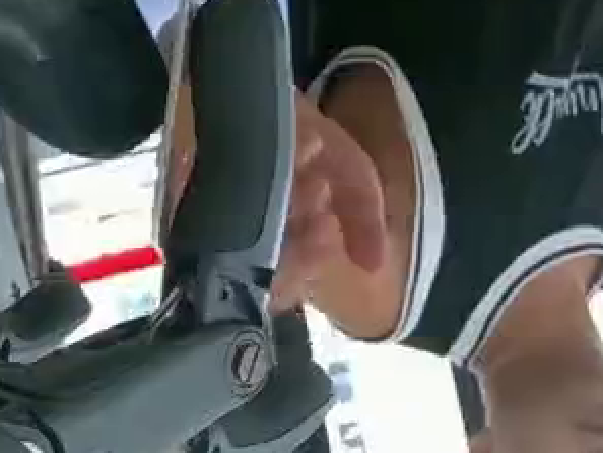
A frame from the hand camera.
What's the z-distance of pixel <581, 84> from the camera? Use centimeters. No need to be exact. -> ~74cm
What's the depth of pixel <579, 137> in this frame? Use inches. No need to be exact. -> ~29in
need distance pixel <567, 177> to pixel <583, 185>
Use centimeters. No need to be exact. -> ~2cm
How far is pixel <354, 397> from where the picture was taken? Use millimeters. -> ~3630mm
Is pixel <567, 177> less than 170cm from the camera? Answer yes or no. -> yes
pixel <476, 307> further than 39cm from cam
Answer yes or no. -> yes
